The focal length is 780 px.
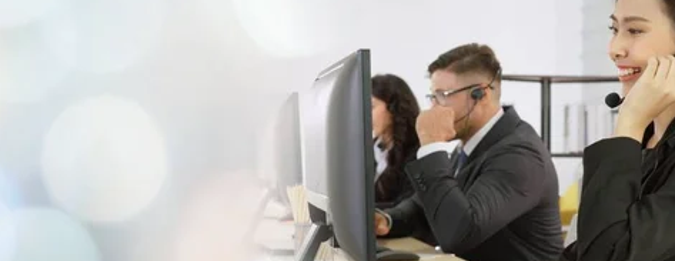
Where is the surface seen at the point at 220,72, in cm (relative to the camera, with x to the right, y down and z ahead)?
(-67, -34, 451)

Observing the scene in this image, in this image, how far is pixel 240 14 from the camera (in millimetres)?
5001

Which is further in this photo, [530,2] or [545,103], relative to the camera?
[530,2]

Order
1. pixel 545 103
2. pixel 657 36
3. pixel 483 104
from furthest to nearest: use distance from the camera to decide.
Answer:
pixel 545 103 > pixel 483 104 > pixel 657 36

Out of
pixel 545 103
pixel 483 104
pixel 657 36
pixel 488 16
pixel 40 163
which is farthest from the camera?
pixel 488 16

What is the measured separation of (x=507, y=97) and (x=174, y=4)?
92.6 inches

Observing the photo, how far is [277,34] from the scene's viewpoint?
5072 mm

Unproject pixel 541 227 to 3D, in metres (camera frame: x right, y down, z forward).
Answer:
(0.59, 0.28, 2.21)

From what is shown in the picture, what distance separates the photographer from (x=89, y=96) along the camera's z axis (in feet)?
12.2

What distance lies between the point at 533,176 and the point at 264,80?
2.88m

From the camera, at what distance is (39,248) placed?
3621 mm

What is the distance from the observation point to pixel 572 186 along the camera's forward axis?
15.4ft

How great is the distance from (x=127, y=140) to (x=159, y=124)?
0.36m

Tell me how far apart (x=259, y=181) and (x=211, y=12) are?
10.1 feet

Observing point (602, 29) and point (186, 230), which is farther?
point (602, 29)

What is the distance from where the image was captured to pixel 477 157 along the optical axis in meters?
2.35

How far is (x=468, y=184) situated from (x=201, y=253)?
1.65 metres

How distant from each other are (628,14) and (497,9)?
4.30m

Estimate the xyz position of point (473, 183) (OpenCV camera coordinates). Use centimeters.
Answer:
(40, 16, 228)

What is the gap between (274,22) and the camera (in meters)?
5.08

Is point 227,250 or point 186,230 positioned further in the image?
point 186,230

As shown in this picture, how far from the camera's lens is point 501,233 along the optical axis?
85.9 inches

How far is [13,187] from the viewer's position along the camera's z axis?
11.3 feet
